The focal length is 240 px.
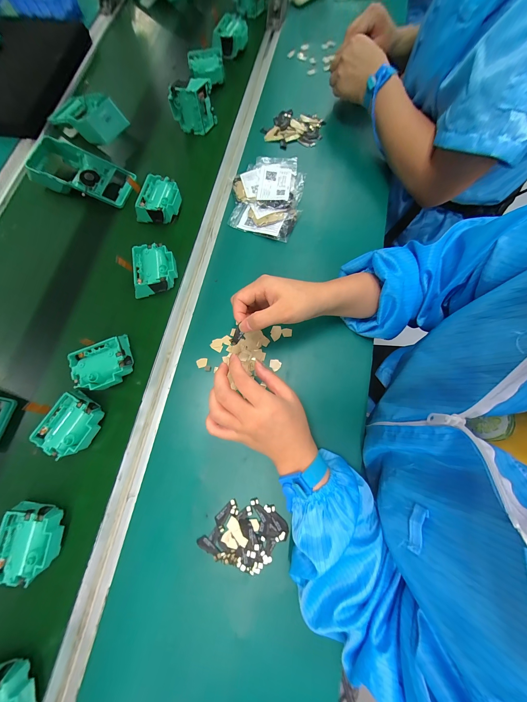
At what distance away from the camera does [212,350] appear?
39.0cm

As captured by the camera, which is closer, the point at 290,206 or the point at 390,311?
the point at 390,311

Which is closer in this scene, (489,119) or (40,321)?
(489,119)

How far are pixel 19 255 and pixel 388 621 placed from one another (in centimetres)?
79.0

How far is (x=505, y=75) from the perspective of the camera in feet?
0.903

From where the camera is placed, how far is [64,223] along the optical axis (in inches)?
18.97

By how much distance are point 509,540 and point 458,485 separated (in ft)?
0.155

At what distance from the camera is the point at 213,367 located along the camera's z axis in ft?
1.253

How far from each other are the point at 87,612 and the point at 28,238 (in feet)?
2.053

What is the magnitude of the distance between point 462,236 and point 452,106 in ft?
0.567

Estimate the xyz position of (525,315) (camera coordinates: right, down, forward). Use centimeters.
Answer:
(22.6, -3.1, 20.7)

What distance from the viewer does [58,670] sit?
291mm

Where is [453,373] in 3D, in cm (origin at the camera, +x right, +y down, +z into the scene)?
(19.3, 2.3, 24.4)

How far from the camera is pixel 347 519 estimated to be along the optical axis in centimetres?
25.5

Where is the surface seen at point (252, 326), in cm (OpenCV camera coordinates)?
(-1.4, -3.1, 30.1)

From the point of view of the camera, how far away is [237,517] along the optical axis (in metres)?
0.324

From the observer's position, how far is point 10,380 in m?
0.494

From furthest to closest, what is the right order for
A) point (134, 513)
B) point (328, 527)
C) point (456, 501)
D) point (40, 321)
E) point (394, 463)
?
point (40, 321) > point (134, 513) > point (394, 463) > point (328, 527) > point (456, 501)

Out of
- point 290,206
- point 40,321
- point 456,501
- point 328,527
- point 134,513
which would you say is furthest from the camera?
point 40,321

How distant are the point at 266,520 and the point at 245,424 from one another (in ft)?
0.524

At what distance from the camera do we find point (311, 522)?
10.31 inches

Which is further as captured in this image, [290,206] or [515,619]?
[290,206]

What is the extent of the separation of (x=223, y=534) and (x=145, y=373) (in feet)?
0.869
